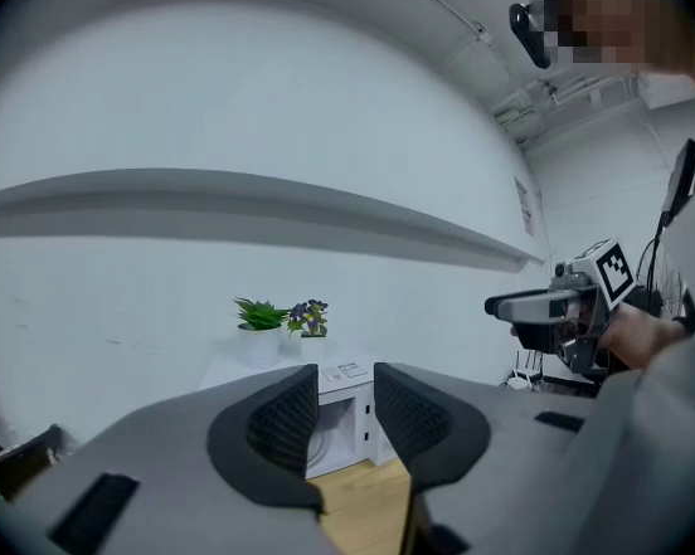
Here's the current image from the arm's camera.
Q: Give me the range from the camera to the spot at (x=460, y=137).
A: 0.921 m
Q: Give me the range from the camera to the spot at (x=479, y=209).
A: 0.908 m
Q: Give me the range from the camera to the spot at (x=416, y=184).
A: 0.689 m
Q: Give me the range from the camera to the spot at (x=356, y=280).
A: 0.732 m
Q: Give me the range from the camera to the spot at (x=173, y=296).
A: 0.460 m
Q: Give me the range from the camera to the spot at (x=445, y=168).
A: 0.796 m
